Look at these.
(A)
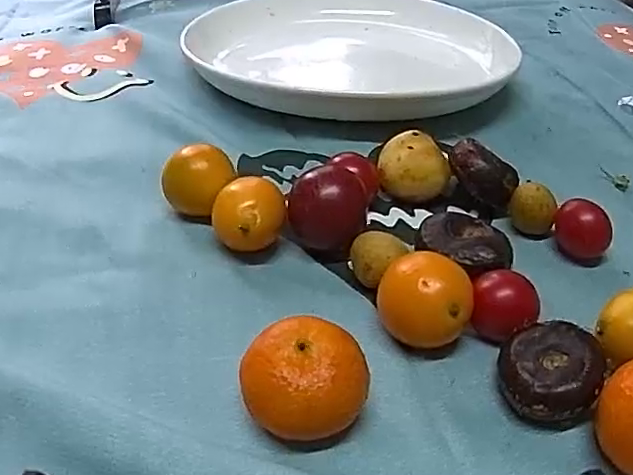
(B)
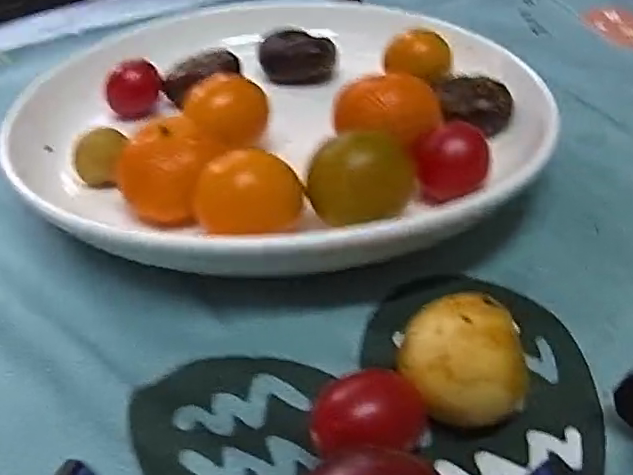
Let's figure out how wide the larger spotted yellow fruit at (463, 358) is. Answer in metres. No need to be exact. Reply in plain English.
Maybe 0.03 m.

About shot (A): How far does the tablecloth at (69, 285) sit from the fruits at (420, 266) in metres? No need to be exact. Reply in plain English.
Just about 0.16 m.

